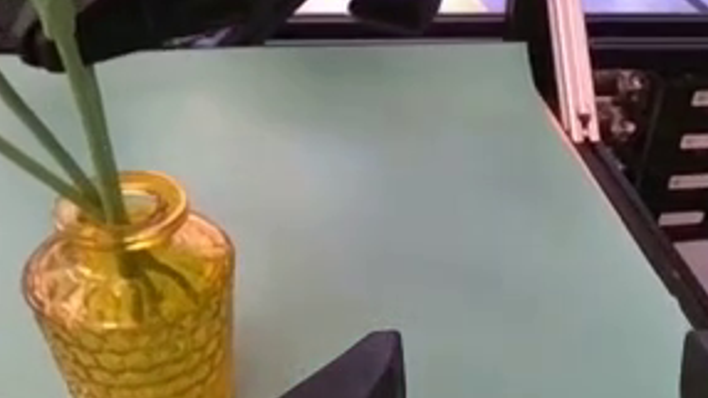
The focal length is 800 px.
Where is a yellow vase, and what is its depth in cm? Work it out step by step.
Position in the image: (125, 285)
Edges: (53, 352), (233, 269)
Size in the image = sqrt((233 - 53)^2 + (352 - 269)^2) = 198 px
Actual size ≈ 6.7 cm
Distance from the camera = focal length * actual size / size in the image = 800 * 6.7 / 198 = 27.1 cm
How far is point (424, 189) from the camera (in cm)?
47.7
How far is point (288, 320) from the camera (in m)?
0.379
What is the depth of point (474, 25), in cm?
63.3
